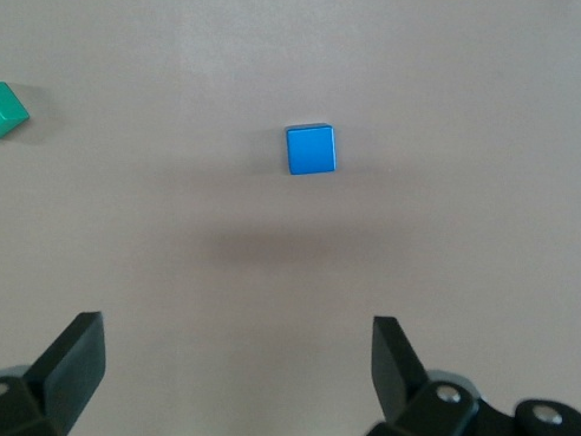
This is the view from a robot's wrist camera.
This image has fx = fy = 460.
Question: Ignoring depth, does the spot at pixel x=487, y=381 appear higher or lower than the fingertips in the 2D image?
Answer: In the 2D image, the spot at pixel x=487, y=381 appears lower than the fingertips.

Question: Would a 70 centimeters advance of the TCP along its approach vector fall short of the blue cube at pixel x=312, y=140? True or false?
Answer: False.

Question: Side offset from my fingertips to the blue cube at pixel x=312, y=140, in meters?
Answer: It's 0.06 meters right.

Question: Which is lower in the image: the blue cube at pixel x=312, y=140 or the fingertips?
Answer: In the image, the fingertips appear lower than the blue cube at pixel x=312, y=140.

